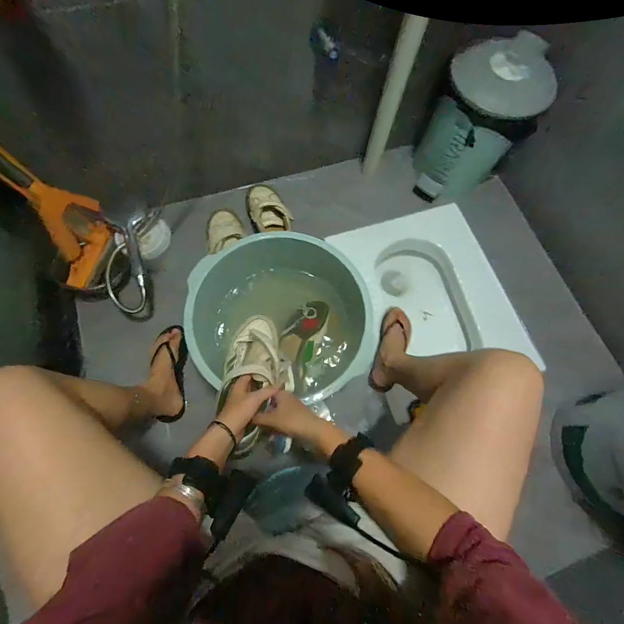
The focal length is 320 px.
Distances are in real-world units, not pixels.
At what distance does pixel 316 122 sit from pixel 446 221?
0.512 metres

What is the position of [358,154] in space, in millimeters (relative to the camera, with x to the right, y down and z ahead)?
(148, -502, 1012)

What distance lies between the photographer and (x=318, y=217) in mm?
1128

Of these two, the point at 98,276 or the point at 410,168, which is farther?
the point at 410,168

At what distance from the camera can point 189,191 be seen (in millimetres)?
924

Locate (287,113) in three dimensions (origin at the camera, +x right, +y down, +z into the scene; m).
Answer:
(-0.069, -0.570, 0.911)

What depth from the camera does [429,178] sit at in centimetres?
99.1

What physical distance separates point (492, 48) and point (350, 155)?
42.2 cm

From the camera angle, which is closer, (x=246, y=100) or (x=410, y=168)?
(x=246, y=100)

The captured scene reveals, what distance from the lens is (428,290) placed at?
1.013 m

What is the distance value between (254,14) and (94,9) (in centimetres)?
32.5

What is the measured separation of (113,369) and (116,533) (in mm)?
635

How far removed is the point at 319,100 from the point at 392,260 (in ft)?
1.699

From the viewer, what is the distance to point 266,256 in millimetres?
747

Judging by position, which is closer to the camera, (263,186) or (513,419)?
(513,419)

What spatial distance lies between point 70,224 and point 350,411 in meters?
0.823

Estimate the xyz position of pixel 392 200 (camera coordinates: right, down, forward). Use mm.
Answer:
(272, -376, 1068)

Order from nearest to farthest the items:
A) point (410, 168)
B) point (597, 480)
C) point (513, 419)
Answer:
point (513, 419) → point (597, 480) → point (410, 168)

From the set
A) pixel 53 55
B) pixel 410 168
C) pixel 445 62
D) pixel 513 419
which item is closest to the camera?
pixel 513 419

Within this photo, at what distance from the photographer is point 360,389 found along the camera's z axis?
842mm

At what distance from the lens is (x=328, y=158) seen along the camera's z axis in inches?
40.07

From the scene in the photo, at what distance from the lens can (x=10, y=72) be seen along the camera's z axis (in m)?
0.566

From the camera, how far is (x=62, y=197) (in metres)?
0.717
